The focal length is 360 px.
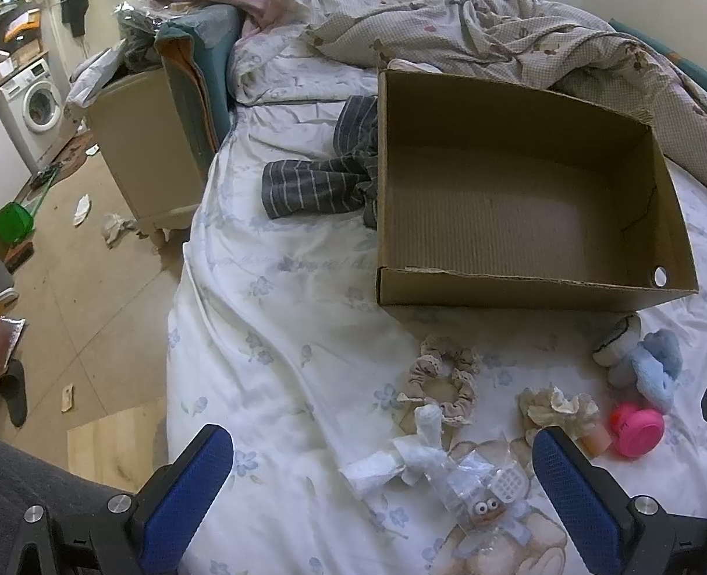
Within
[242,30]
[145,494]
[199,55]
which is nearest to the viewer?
[145,494]

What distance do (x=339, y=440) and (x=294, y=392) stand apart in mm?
51

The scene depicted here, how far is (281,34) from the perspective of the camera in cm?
57.6

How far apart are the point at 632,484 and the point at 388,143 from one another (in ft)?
1.305

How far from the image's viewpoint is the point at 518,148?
34.4 centimetres

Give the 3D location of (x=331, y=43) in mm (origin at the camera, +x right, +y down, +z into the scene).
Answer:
(-65, -600, 735)

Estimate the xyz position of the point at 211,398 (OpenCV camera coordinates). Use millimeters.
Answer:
(-114, 85, 260)

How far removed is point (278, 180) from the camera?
39.9 cm

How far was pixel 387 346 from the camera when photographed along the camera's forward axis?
27.9cm

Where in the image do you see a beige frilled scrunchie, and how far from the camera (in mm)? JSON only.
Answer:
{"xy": [441, 377], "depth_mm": 249}

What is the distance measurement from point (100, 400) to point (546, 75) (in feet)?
4.413

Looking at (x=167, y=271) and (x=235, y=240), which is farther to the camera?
(x=167, y=271)

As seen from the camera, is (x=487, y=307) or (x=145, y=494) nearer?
(x=145, y=494)

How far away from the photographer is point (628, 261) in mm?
312

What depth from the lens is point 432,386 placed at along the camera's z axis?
243 millimetres

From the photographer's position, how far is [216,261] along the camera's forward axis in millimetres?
352

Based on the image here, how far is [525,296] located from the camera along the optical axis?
25.6 centimetres

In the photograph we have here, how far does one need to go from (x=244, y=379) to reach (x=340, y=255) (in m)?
0.149
